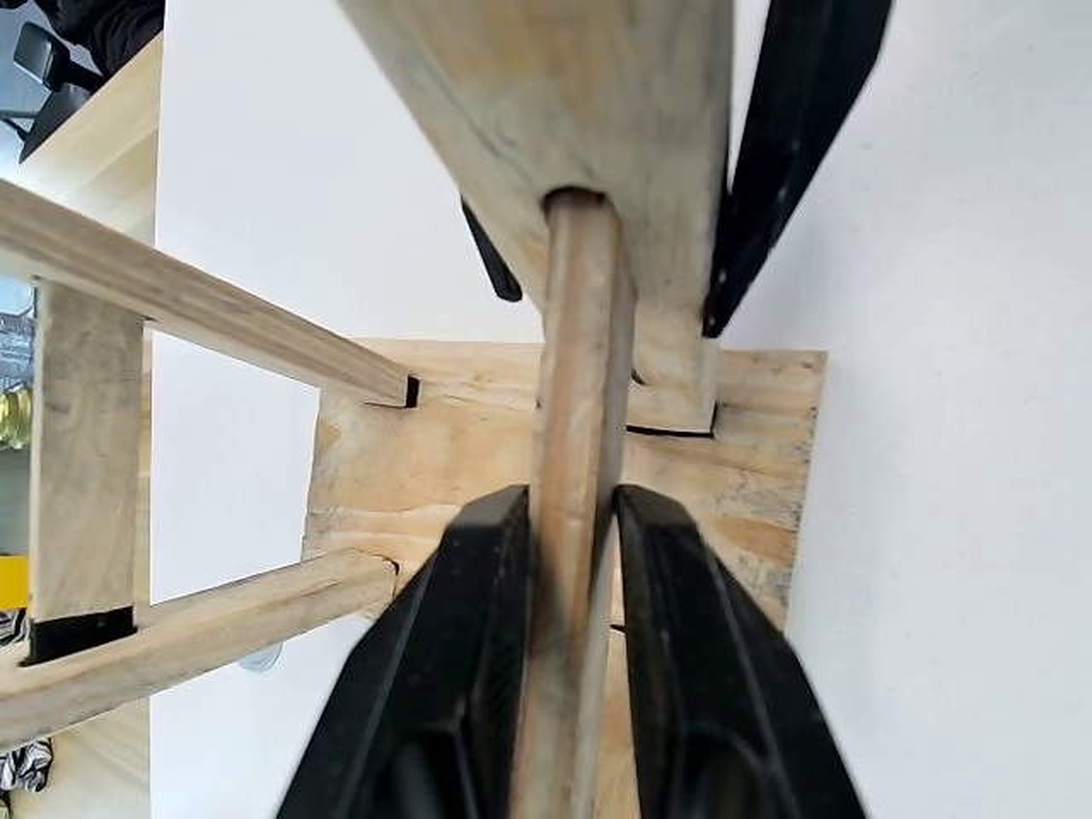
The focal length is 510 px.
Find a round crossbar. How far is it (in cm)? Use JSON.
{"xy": [577, 495], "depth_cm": 8.2}
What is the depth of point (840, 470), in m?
0.17
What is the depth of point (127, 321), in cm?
13.2
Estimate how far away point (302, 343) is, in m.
0.18
